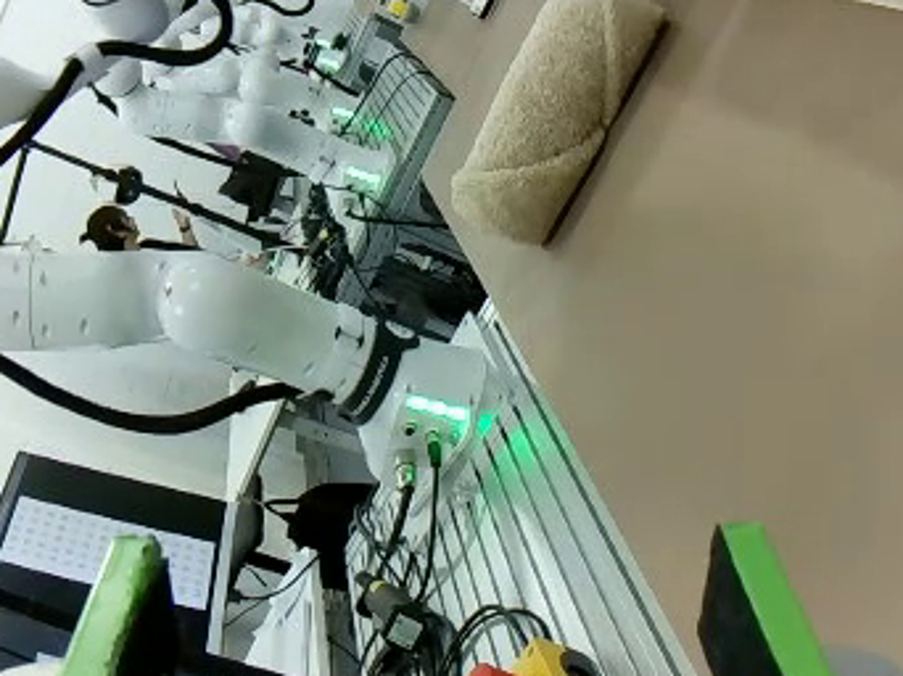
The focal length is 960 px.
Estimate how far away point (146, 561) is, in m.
0.129
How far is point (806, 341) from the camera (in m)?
0.437
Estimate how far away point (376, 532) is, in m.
1.254
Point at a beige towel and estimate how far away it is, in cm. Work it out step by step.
Pixel: (582, 56)
Edges: (502, 83), (602, 135)
Apparent size = √((602 − 502)² + (135 − 83)²) = 113 px
True size ≈ 8.7 cm
Depth = focal length × true size / apparent size = 960 × 8.7 / 113 = 73.9 cm
